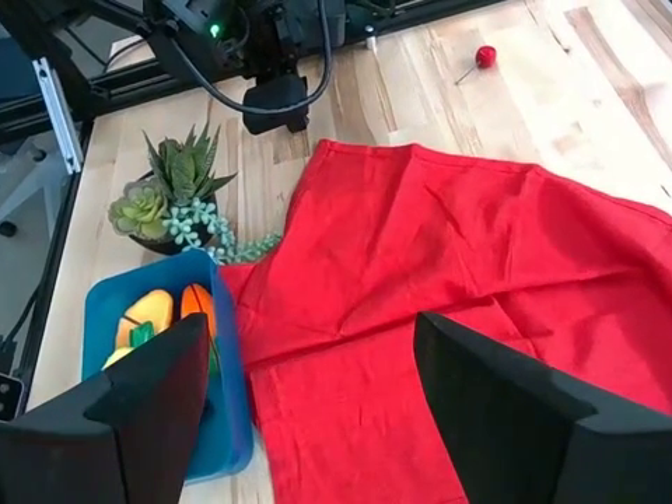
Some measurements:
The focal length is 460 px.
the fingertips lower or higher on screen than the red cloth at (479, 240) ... lower
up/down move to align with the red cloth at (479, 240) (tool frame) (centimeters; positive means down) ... 7.6
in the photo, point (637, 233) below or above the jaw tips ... above
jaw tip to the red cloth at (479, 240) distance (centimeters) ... 34.1
